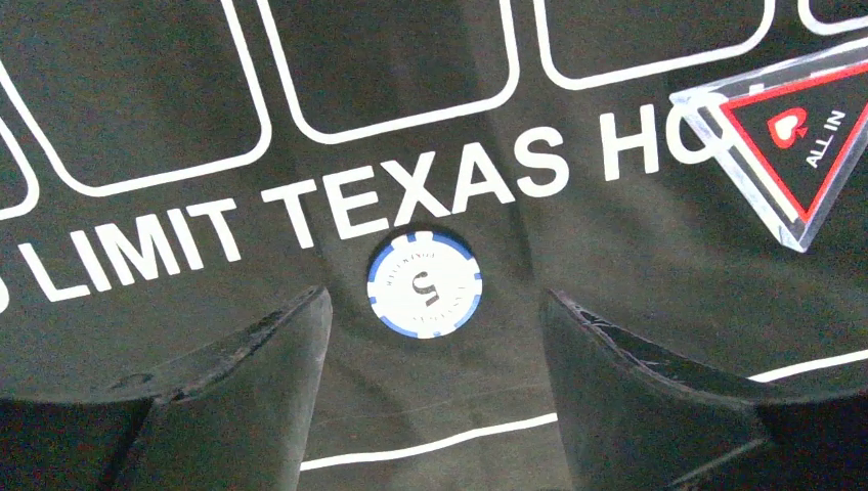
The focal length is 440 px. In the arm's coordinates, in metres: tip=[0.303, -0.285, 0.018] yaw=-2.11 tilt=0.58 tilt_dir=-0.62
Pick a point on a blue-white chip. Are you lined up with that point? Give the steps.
Blue-white chip: at (423, 275)
Going straight down, the gripper lands at: (429, 290)
Offset right in the image ~ -0.002 m
Offset up in the image ~ 0.006 m
Image right, in the arm's axes = (cos(yaw), sin(yaw)) = (cos(-2.11), sin(-2.11)) = (-0.513, -0.858)
Image up, in the arm's axes = (-sin(yaw), cos(yaw)) = (0.858, -0.513)
Move = offset right * image right + offset up * image up = -0.002 * (-0.513, -0.858) + 0.006 * (0.858, -0.513) = (0.006, -0.001) m
Target = tip + move = (0.303, -0.285) + (0.006, -0.001) = (0.309, -0.286) m
Length of the move = sqrt(0.006**2 + (-0.001)**2) = 0.006 m
Lined up (within 0.02 m)? 0.006 < 0.02, so yes
